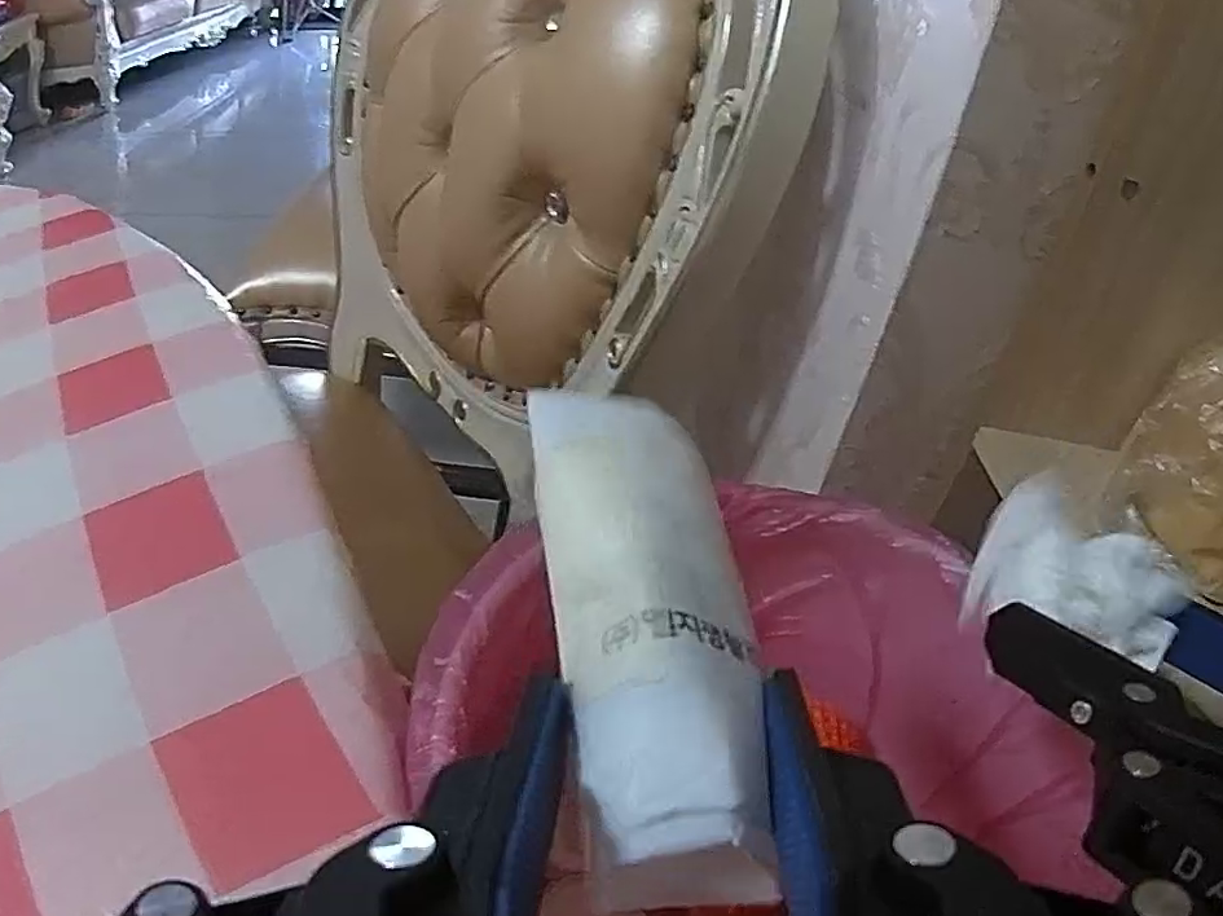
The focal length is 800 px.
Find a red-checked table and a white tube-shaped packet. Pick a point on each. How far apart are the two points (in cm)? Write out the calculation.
Red-checked table: pixel (18, 556), depth ≈ 23.3 cm
White tube-shaped packet: pixel (652, 633), depth ≈ 11.8 cm
Offset across the image ≈ 24.8 cm
Depth offset = 23.3 − 11.8 = 11.5 cm
Total distance = √(offset across the image² + depth offset²) = √(24.8² + 11.5²) = 27.3 cm
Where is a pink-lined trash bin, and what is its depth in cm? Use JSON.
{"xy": [911, 584], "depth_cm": 32.0}
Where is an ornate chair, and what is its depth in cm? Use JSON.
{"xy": [564, 128], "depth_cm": 44.2}
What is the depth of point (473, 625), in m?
0.241
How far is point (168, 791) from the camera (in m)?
0.191
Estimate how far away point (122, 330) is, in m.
0.344
